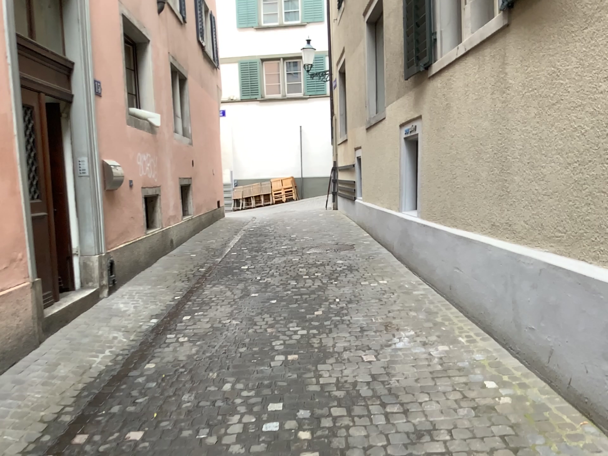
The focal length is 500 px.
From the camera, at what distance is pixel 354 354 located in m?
3.69

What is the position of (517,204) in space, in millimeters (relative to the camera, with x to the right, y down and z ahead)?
(1501, -164, 3453)

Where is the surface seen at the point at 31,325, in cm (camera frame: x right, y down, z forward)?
(-205, 74, 384)

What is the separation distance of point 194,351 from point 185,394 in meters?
0.73

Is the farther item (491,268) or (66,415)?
(491,268)

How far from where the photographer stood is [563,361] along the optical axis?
287 centimetres

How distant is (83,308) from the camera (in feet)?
15.9

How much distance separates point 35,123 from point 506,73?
3.77 metres

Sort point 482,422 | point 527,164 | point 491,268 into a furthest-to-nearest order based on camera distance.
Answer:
point 491,268, point 527,164, point 482,422

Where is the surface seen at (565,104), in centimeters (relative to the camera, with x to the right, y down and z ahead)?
(150, -70, 284)

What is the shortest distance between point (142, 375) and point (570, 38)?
3.42m

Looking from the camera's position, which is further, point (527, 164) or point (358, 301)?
point (358, 301)

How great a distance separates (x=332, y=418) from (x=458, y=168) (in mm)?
2680

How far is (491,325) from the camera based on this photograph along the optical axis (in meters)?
3.81

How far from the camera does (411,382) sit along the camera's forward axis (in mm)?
3186

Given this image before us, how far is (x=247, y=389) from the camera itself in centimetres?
323

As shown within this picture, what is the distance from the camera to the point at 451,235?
473 cm

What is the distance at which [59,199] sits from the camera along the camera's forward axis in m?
4.78

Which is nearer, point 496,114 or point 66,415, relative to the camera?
point 66,415

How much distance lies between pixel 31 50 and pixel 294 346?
3287 millimetres

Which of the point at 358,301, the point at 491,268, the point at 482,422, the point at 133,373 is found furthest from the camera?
the point at 358,301

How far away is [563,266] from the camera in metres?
2.89

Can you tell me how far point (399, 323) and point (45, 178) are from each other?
335cm
